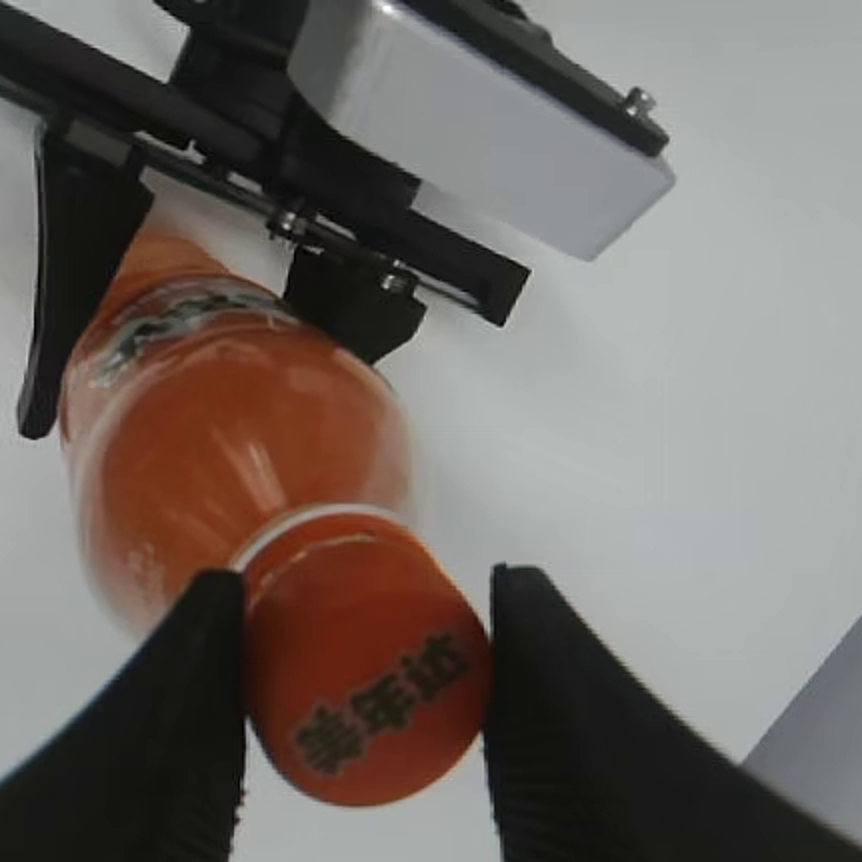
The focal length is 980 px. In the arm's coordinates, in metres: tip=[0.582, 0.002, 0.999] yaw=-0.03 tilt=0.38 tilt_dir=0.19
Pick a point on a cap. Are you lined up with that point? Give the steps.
Cap: pixel (365, 689)
Spot straight below the gripper: (371, 648)
Gap right in the image ≈ -0.005 m
Gap up in the image ≈ 0.003 m
Image right, in the arm's axes = (cos(yaw), sin(yaw)) = (cos(-0.03), sin(-0.03)) = (1.000, -0.030)
Image up, in the arm's axes = (-sin(yaw), cos(yaw)) = (0.030, 1.000)
Move = gap right × image right + gap up × image up = -0.005 × (1.000, -0.030) + 0.003 × (0.030, 1.000) = (-0.005, 0.003) m
Goal = tip + move = (0.582, 0.002) + (-0.005, 0.003) = (0.577, 0.005) m
Length of the move = √((-0.005)² + 0.003²) = 0.006 m
Lined up (within 0.02 m)? 0.006 < 0.02, so yes
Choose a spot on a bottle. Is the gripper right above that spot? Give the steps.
Bottle: pixel (229, 441)
Spot straight below the gripper: (371, 648)
Gap right in the image ≈ -0.008 m
Gap up in the image ≈ 0.017 m
Image right, in the arm's axes = (cos(yaw), sin(yaw)) = (cos(-0.03), sin(-0.03)) = (1.000, -0.030)
Image up, in the arm's axes = (-sin(yaw), cos(yaw)) = (0.030, 1.000)
Move = gap right × image right + gap up × image up = -0.008 × (1.000, -0.030) + 0.017 × (0.030, 1.000) = (-0.007, 0.017) m
Goal = tip + move = (0.582, 0.002) + (-0.007, 0.017) = (0.575, 0.019) m
Length of the move = √((-0.007)² + 0.017²) = 0.018 m
Lined up (within 0.02 m)? 0.018 < 0.02, so yes
